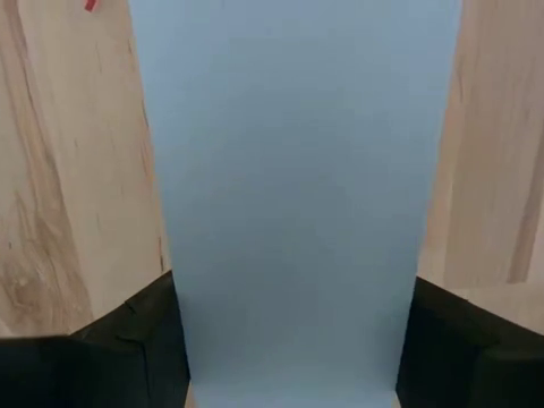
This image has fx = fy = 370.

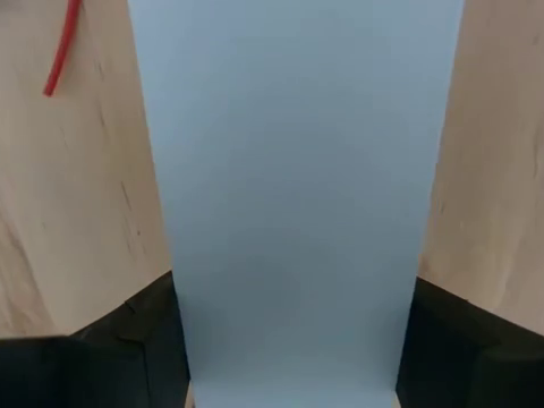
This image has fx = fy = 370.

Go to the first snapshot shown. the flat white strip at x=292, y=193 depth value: 6cm
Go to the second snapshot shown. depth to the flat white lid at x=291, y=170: 6cm
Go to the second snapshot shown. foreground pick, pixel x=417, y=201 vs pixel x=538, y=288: pixel x=417, y=201
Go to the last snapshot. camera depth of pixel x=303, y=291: 7cm
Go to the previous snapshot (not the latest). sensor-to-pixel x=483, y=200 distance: 17cm
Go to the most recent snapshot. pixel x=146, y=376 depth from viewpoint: 6cm
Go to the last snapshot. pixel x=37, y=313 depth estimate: 13cm
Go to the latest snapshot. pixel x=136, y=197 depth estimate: 12cm
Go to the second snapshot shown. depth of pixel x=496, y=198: 12cm
